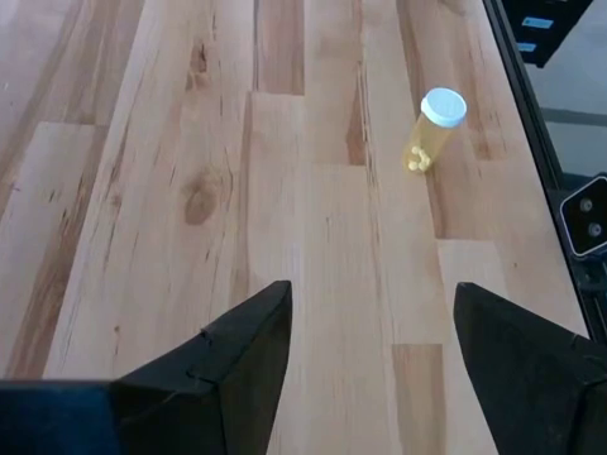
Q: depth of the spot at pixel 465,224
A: It's roughly 0.277 metres from the lens.
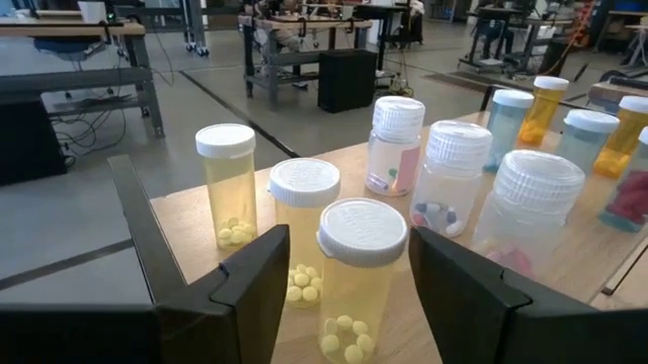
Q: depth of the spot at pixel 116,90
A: It's roughly 2.691 metres from the lens.
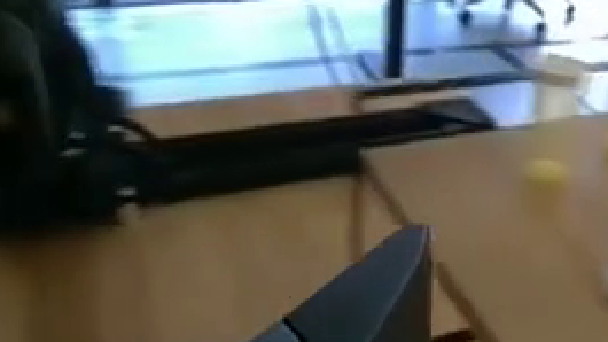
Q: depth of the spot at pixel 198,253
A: It's roughly 0.567 metres from the lens.
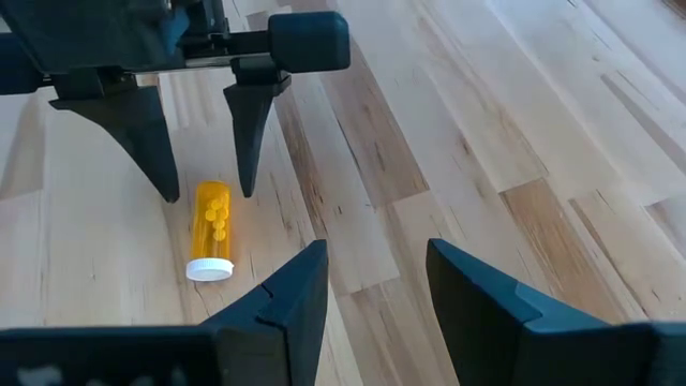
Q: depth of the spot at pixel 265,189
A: It's roughly 0.252 metres from the lens.
